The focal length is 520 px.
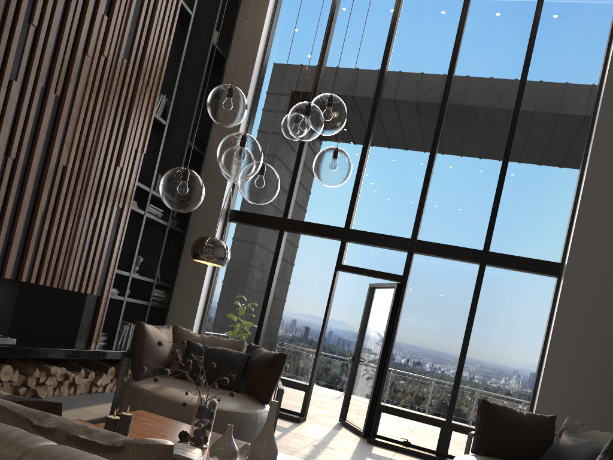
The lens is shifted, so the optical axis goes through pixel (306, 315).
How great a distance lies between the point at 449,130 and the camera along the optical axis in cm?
652

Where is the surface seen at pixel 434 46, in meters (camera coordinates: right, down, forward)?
(1.63, -3.42, 6.67)

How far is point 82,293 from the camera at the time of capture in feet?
17.5

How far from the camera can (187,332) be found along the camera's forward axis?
5364mm

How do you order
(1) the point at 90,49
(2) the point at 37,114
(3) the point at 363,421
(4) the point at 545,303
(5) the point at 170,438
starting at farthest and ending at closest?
(3) the point at 363,421 → (4) the point at 545,303 → (1) the point at 90,49 → (2) the point at 37,114 → (5) the point at 170,438

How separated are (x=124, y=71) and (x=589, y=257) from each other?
521cm

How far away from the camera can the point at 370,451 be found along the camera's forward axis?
5.72 metres

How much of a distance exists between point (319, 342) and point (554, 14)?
4867mm

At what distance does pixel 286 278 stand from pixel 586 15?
4.76 meters

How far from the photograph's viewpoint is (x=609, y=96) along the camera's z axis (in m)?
5.79

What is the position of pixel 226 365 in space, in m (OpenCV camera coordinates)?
(-0.77, 0.48, 5.04)

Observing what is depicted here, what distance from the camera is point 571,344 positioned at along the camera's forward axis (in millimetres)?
5669

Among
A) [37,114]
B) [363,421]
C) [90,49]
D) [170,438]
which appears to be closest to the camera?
[170,438]

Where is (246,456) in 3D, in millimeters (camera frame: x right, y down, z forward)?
(-317, 743, 2757)

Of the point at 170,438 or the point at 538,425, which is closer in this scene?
the point at 170,438

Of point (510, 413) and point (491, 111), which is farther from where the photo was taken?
point (491, 111)

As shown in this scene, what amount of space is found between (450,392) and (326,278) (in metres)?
2.09

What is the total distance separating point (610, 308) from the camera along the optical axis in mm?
5596

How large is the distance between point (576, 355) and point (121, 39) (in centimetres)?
564

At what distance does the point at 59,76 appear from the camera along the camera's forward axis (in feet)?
14.6

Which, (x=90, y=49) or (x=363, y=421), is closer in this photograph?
(x=90, y=49)

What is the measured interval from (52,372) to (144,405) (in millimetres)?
1216

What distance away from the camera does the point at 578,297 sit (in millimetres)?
5690
